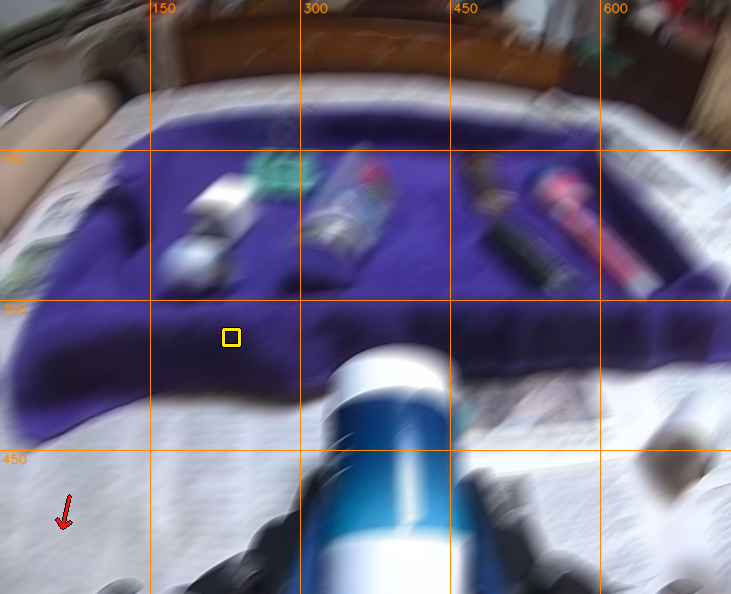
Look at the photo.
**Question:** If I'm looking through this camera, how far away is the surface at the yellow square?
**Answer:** About 14.6 cm.

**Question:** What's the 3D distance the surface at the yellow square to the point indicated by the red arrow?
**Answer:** About 10.0 cm.

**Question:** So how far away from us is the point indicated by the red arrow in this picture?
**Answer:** About 11.8 cm.

